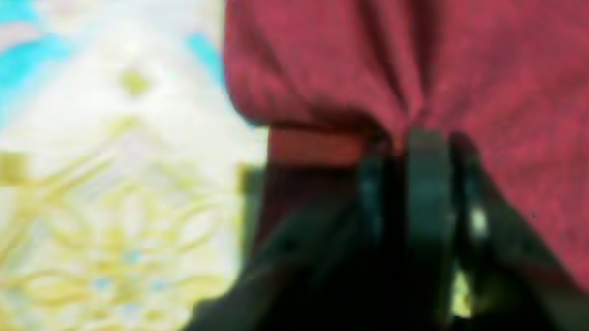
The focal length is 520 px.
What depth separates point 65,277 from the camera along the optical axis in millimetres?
129

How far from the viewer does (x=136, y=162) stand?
0.129 m

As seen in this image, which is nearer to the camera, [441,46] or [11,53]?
[441,46]

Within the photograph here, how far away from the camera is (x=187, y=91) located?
0.128 m

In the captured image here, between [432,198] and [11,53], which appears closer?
[432,198]

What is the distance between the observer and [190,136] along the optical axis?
0.127 meters

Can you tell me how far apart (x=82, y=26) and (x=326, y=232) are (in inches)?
3.18

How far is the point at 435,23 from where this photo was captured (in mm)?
110

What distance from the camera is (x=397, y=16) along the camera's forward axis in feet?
0.367

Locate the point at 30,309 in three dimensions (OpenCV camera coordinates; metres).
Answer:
(-0.057, 0.032, 0.130)

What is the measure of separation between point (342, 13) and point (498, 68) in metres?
0.036

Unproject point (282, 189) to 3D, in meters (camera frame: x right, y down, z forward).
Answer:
(-0.002, 0.005, 0.121)

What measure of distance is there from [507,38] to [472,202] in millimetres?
43

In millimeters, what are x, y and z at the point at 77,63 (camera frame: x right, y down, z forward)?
(-47, -23, 135)

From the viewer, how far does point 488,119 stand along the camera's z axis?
0.108 metres

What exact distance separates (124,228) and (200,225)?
17 mm

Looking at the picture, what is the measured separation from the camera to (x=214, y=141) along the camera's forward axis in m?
0.126

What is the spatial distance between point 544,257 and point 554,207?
0.037 metres

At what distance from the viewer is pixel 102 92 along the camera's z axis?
132 mm

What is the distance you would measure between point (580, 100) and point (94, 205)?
0.112 m
